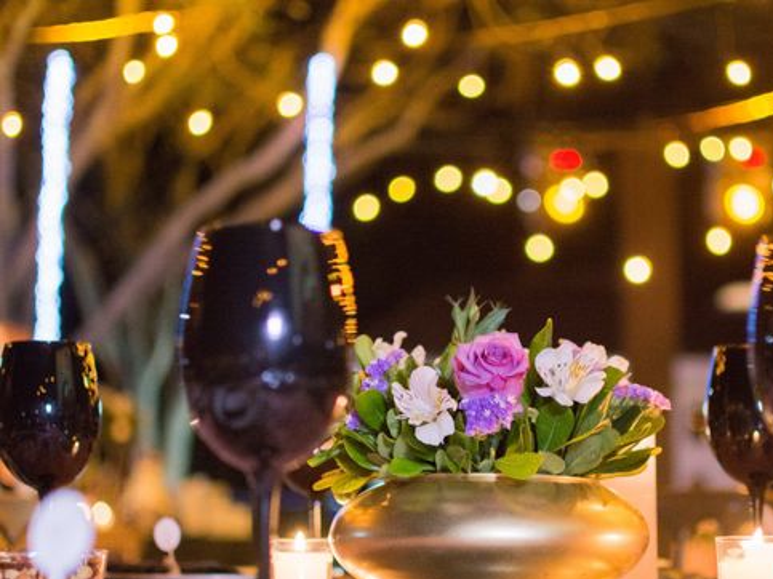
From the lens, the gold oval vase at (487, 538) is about 151.0 cm away.
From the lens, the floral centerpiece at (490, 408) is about 156.0 cm away.
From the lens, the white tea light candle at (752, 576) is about 165.5 cm away.
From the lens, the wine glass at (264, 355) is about 132.1 cm away.
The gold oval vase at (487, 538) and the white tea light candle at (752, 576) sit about 25.4 cm from each other.
